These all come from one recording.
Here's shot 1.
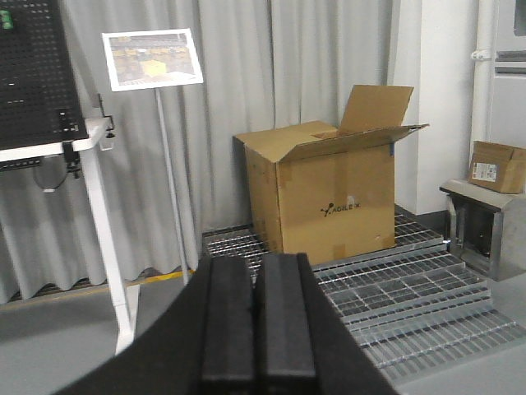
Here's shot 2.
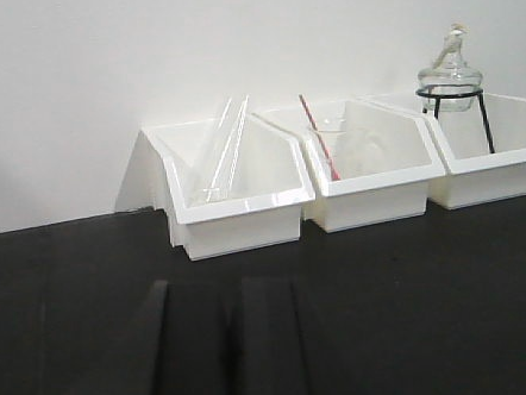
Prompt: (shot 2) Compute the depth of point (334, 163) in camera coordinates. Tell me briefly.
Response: Point (334, 163) lies at roughly 0.84 m from the camera.

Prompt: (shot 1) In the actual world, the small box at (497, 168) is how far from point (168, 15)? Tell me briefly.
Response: The distance of the small box at (497, 168) from point (168, 15) is about 1.57 m.

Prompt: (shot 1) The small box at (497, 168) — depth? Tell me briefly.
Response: The depth of the small box at (497, 168) is 1.76 m.

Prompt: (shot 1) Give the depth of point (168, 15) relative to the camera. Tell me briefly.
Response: The camera sees point (168, 15) at a depth of 1.79 m.

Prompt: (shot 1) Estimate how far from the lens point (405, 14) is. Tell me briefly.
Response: The depth of point (405, 14) is 2.01 m.

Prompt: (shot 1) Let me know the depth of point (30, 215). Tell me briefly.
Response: Point (30, 215) has a depth from the camera of 1.84 m.

